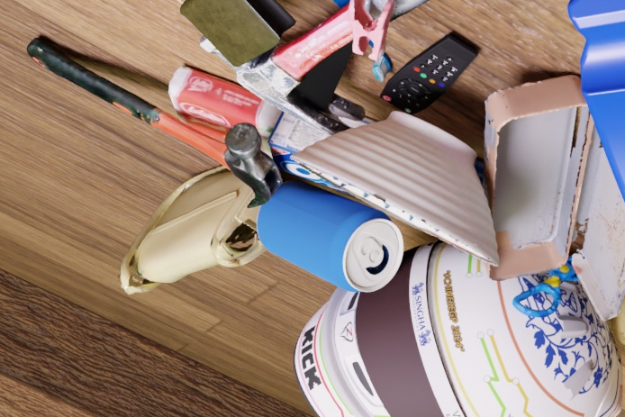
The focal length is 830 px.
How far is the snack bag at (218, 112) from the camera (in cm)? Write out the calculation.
Edge pixels: (169, 83), (274, 127)
Physical size: about 11.2 cm
Size in pixels = sqrt((274 - 169)^2 + (127 - 83)^2) = 114 px
Distance = focal length * physical size / size in pixels = 830 * 11.2 / 114 = 81.5 cm
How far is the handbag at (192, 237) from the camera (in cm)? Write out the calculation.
Edge pixels: (121, 286), (264, 247)
Physical size: about 16.9 cm
Size in pixels = sqrt((264 - 121)^2 + (286 - 247)^2) = 148 px
Distance = focal length * physical size / size in pixels = 830 * 16.9 / 148 = 94.8 cm
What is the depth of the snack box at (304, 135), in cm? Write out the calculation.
Edge pixels: (271, 150), (483, 165)
Physical size: about 19.6 cm
Size in pixels = sqrt((483 - 271)^2 + (165 - 150)^2) = 213 px
Distance = focal length * physical size / size in pixels = 830 * 19.6 / 213 = 76.4 cm
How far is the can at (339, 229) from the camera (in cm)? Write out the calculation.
Edge pixels: (262, 204), (396, 272)
Physical size: about 14.5 cm
Size in pixels = sqrt((396 - 262)^2 + (272 - 204)^2) = 150 px
Distance = focal length * physical size / size in pixels = 830 * 14.5 / 150 = 80.2 cm
